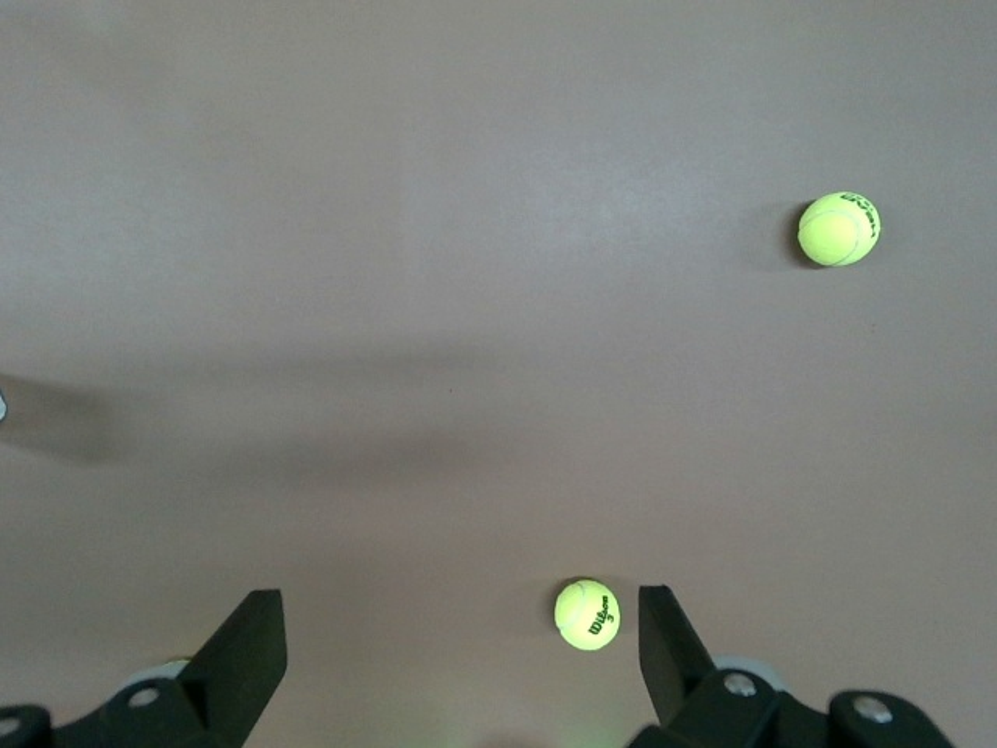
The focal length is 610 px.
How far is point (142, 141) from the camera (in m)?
0.590
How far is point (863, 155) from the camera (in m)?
0.577
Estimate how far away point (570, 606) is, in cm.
62.4
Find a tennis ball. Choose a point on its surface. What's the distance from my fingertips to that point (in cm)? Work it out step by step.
Where the fingertips would meet: pixel (462, 596), depth ≈ 16.4 cm
Tennis ball: pixel (838, 226), depth ≈ 53.9 cm
Ahead = object depth − fingertip depth = 53.9 − 16.4 = 37.5 cm
Right of the fingertips ≈ 31.4 cm
Down from the fingertips ≈ -19.5 cm
Total distance = √(ahead² + right² + down²) = √(37.5² + 31.4² + (-19.5)²) = 52.7 cm
